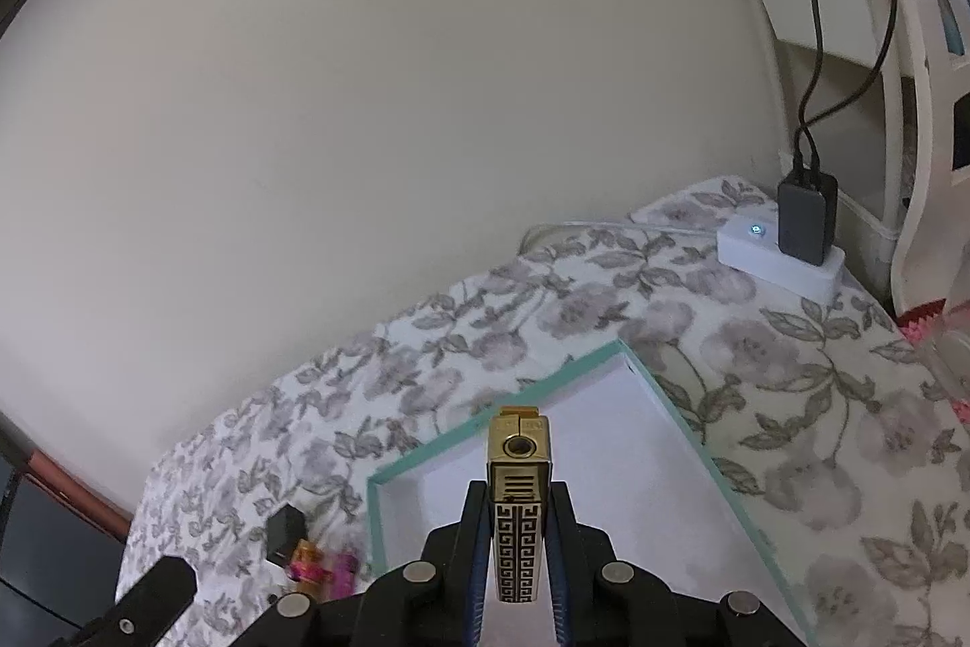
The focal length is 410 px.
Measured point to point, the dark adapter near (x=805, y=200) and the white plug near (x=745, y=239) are 8.1 centimeters apart.
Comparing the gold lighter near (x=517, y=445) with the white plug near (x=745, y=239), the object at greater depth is the white plug.
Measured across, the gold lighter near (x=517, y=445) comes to 1.5 centimeters.
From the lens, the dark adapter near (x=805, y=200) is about 21.7 centimeters away.
